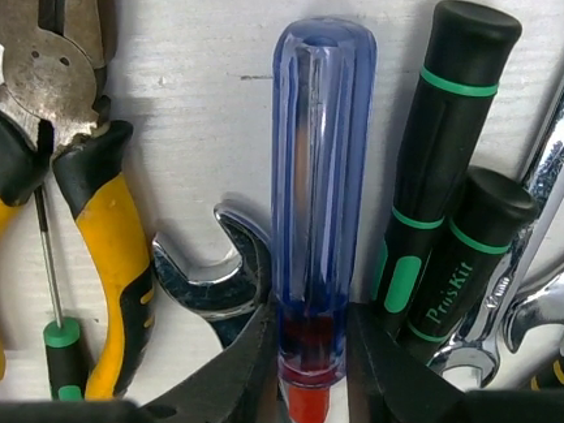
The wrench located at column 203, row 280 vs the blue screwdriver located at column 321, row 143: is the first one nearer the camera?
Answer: No.
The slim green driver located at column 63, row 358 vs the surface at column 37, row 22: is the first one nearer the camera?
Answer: No.
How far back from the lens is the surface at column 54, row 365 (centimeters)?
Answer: The depth is 15.8 centimeters.
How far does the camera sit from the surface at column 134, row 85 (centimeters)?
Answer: 12.1 centimeters, roughly.
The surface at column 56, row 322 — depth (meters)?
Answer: It's roughly 0.157 meters from the lens.
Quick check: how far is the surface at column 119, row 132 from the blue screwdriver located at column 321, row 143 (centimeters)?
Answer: I'd say 4.6 centimeters.
